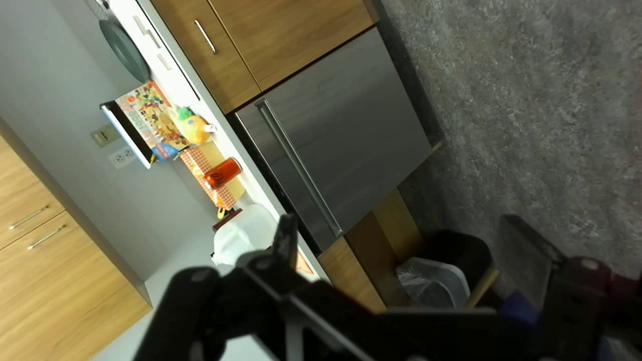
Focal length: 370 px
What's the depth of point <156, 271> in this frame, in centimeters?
about 177.7 cm
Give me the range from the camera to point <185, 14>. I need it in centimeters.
about 121.6 cm
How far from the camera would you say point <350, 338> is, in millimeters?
about 79 mm
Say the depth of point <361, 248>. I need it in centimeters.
about 221.1 cm
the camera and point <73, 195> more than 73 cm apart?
yes
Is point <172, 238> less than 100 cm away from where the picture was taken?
no
